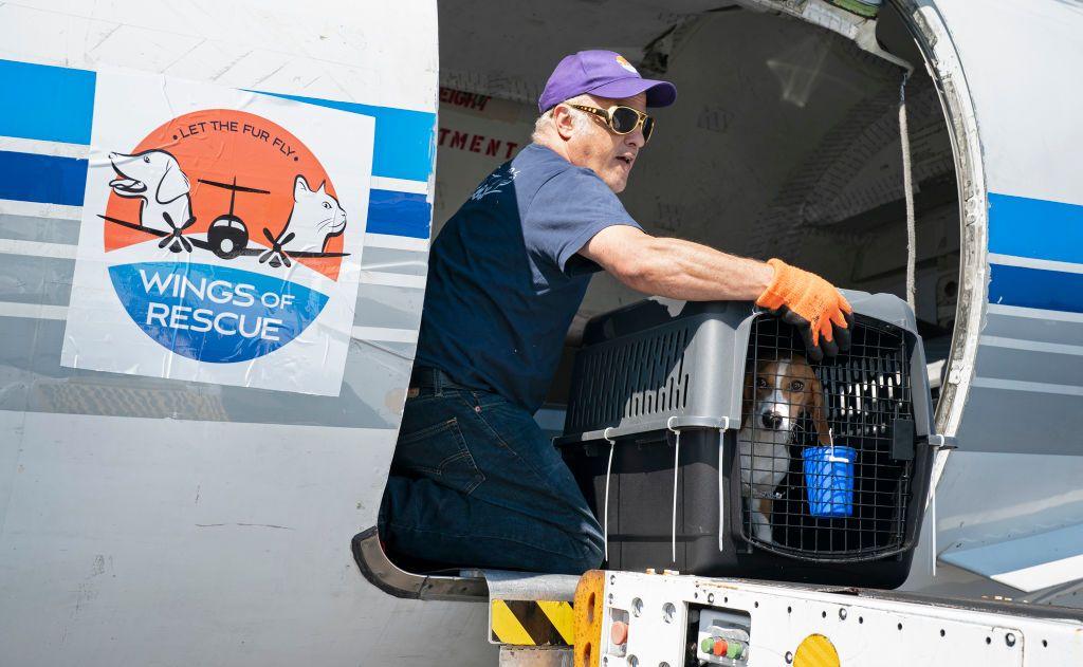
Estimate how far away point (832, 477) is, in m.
2.33
